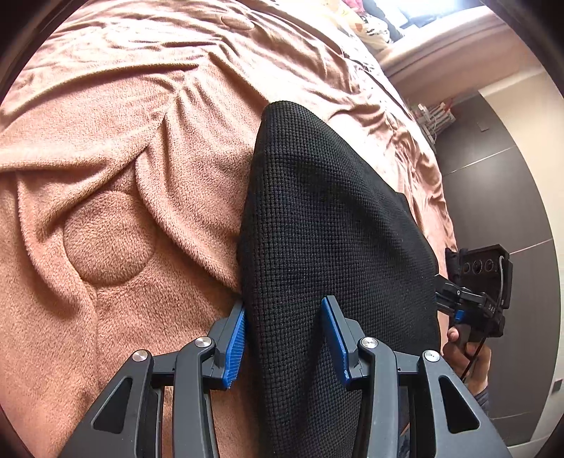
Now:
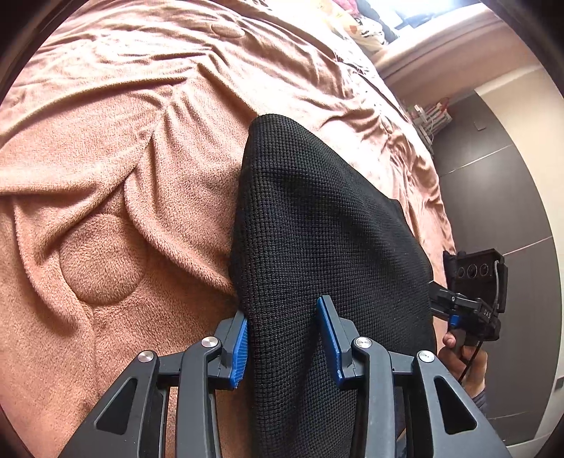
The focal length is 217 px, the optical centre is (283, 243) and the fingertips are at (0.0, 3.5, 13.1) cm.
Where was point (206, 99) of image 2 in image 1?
[218, 85]
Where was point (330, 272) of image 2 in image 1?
[341, 259]
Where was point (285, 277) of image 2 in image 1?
[294, 263]
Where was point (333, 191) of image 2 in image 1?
[344, 179]
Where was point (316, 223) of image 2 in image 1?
[328, 210]
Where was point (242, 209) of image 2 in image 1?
[254, 193]
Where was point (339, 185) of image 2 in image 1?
[351, 174]
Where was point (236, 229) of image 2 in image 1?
[247, 213]
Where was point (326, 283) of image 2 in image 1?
[339, 267]
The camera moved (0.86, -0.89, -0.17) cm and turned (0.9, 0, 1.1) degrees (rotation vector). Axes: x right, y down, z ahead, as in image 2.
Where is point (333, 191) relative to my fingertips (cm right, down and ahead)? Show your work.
Same point in image 1: (344, 179)
Lens distortion: too large to triangulate
Estimated depth ≈ 14.6 cm
Right of the camera ≈ 3.5 cm
Down from the camera ≈ -3.7 cm
Offset = (right, down, depth) - fingertips = (3.5, -3.7, 14.6) - (0.0, 3.5, 13.1) = (3.5, -7.2, 1.5) cm
Between the fingers? no
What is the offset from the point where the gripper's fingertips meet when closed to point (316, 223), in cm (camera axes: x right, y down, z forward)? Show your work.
Same point in image 1: (328, 210)
Lens distortion: too large to triangulate
Estimated depth ≈ 13.8 cm
Right of the camera = (x - centre x) * depth / focal length = (316 - 283) * 13.8 / 217 = 2.1 cm
Down from the camera = (y - centre y) * depth / focal length = (223 - 243) * 13.8 / 217 = -1.3 cm
Offset = (right, down, depth) - fingertips = (2.1, -1.3, 13.8) - (0.0, 3.5, 13.1) = (2.1, -4.8, 0.7) cm
Between the fingers? no
